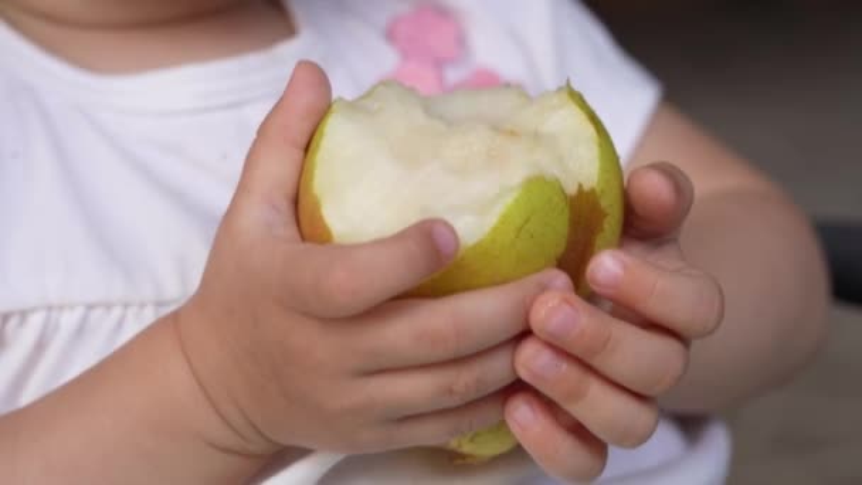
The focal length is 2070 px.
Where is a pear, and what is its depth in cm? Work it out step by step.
Location: (468, 183)
Endpoints: (306, 155), (621, 220)
Size in pixels = √((621 - 306)² + (220 - 155)²) = 322 px
Physical size ≈ 6.5 cm
Distance from the camera = focal length × physical size / size in pixels = 2070 × 6.5 / 322 = 41.8 cm
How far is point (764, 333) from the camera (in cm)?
55.4
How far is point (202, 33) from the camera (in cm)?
55.8
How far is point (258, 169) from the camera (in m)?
0.431
